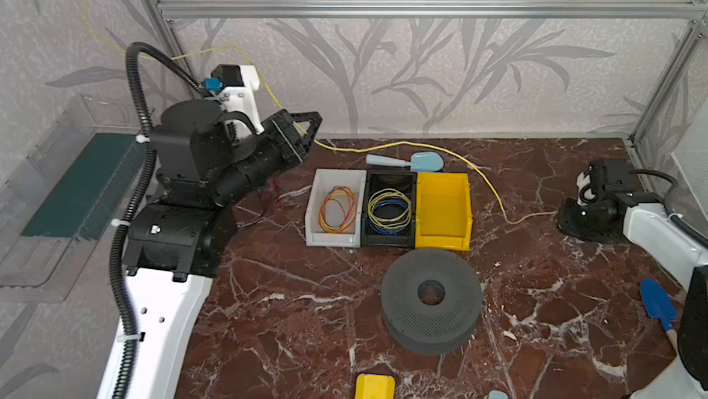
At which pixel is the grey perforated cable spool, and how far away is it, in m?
(458, 313), 0.847 m
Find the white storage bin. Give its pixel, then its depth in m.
(335, 209), 1.039 m
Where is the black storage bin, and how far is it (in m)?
(399, 179), 1.081 m
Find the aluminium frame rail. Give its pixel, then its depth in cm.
(683, 10), 96.7 cm
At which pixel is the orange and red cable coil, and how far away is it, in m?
(337, 213), 1.013 m
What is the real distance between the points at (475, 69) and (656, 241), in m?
0.65
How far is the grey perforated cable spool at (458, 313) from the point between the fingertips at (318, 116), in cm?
46.9
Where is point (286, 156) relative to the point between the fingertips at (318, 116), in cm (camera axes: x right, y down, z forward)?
-2.3, 6.0, -8.1
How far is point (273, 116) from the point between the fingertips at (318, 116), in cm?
10.8
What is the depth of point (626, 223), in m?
0.67
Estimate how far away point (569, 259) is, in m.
1.00
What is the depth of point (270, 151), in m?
0.53
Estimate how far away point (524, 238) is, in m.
1.04
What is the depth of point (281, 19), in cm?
101.0
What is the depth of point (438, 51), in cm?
108.0
